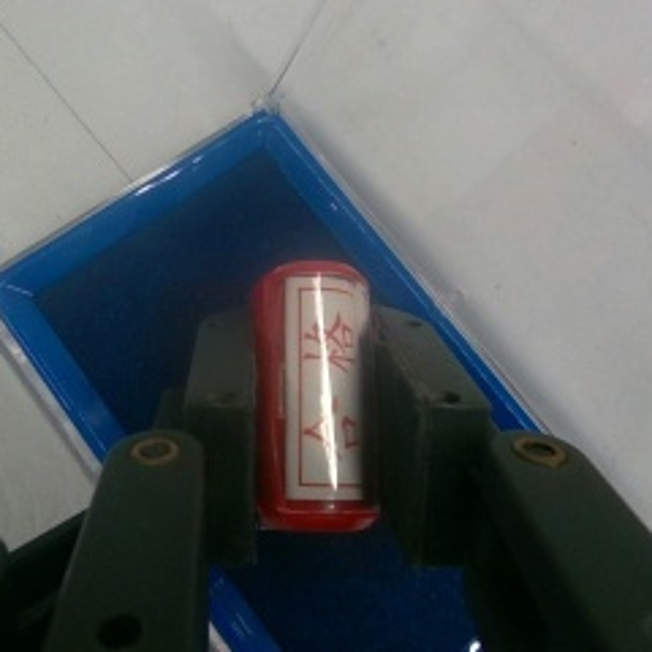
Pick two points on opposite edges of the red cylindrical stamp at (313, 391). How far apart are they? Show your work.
True size ≈ 4.2 cm
Opposite edges: (310, 261), (318, 530)
Size in pixels = sqrt((318 - 310)^2 + (530 - 261)^2) = 269 px
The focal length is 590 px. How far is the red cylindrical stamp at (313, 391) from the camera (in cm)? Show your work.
Distance = focal length * true size / size in pixels = 590 * 4.2 / 269 = 9.2 cm
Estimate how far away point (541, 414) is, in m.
0.153
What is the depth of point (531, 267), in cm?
16.2
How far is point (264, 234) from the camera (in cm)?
14.1
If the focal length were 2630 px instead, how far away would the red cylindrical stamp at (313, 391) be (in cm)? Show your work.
Distance = focal length * true size / size in pixels = 2630 * 4.2 / 269 = 41.1 cm
